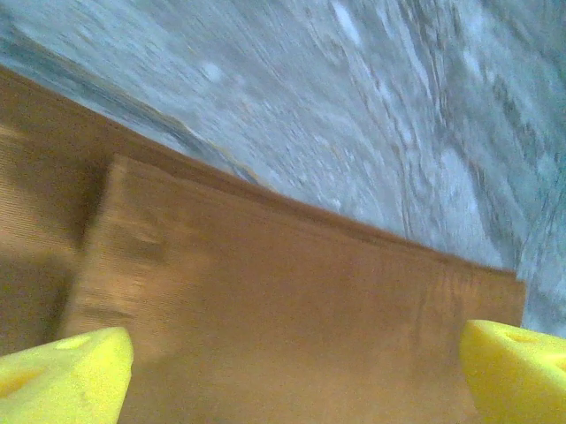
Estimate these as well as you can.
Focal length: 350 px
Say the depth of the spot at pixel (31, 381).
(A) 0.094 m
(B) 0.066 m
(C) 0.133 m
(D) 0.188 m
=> B
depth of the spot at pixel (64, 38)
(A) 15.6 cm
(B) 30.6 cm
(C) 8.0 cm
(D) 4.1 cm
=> A
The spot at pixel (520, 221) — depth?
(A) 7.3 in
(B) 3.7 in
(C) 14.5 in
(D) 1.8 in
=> C
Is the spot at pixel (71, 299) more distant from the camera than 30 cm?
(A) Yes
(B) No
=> B
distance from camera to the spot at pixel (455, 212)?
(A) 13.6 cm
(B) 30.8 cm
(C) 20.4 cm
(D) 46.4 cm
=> B
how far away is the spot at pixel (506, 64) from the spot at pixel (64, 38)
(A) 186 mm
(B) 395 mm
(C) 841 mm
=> B
